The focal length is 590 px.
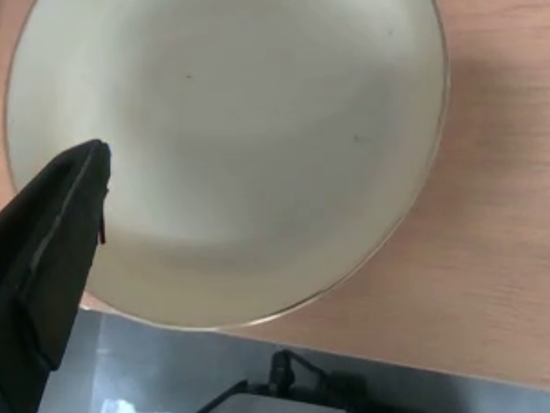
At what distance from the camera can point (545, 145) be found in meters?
0.175

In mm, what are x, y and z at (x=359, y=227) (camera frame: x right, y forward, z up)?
(26, 183, -6)

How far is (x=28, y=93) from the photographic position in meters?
0.197

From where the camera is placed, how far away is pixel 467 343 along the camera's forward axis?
178 mm

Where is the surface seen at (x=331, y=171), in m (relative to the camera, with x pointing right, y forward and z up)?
(0.019, 0.195, 0.012)

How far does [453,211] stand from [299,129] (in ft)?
0.185

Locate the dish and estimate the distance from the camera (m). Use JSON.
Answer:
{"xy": [232, 91], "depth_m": 0.206}

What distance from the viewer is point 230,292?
19.1 cm

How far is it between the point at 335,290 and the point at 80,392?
3.190 ft

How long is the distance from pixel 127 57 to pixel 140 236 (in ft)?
0.214

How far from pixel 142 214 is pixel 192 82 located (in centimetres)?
5.0

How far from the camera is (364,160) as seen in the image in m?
0.191

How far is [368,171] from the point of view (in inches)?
7.47

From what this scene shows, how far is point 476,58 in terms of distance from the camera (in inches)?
7.18

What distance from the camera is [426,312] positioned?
18.3 centimetres
